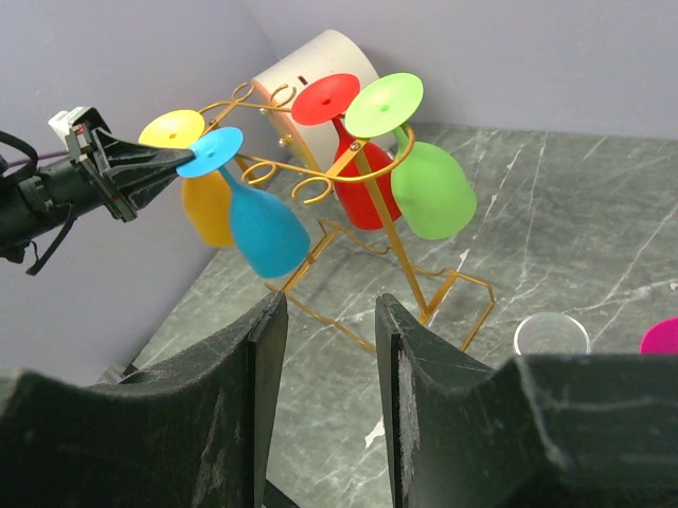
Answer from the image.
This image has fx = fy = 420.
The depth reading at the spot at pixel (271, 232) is 47.3 centimetres.
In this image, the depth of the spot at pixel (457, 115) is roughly 81.4 centimetres.
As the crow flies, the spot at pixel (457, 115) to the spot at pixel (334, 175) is 55.9 centimetres.
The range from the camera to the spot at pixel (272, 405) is 12.4 centimetres.
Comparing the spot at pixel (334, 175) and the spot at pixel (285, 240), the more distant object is the spot at pixel (285, 240).
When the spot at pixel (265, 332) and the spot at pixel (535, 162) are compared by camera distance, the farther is the spot at pixel (535, 162).
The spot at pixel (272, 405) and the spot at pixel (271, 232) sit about 36.1 centimetres from each other.
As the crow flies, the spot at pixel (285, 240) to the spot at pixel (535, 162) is 46.6 centimetres.
